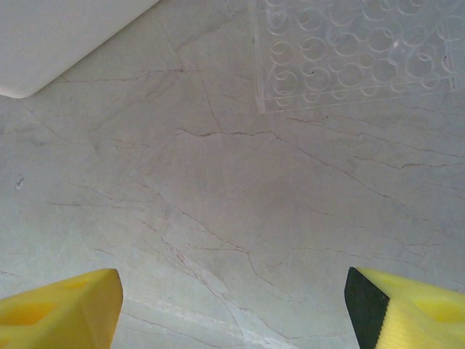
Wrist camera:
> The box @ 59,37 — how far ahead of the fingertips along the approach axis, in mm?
150
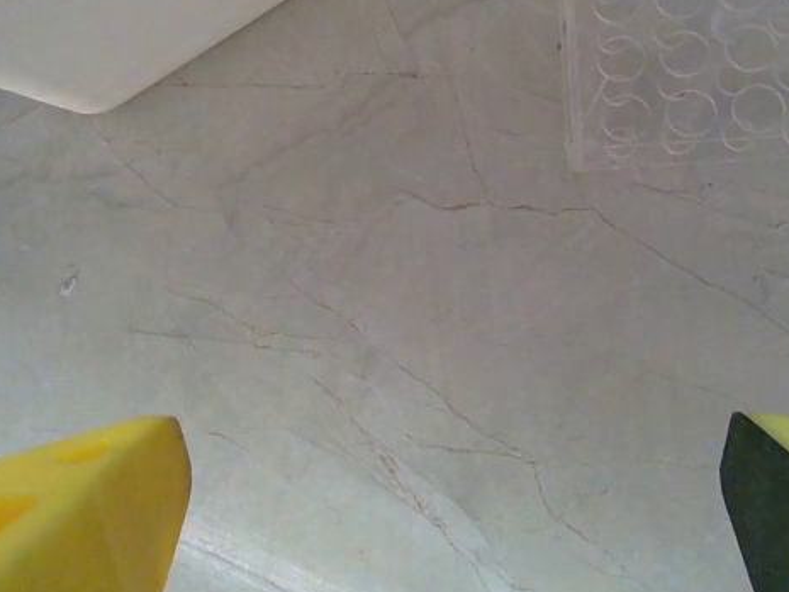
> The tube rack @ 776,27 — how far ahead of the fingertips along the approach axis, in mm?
163
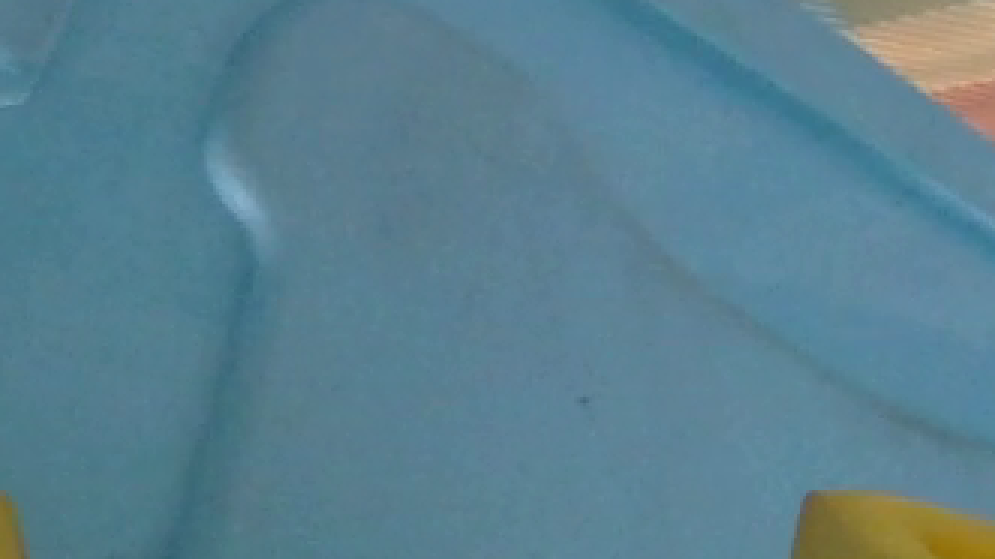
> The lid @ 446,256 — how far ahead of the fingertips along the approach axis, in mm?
64
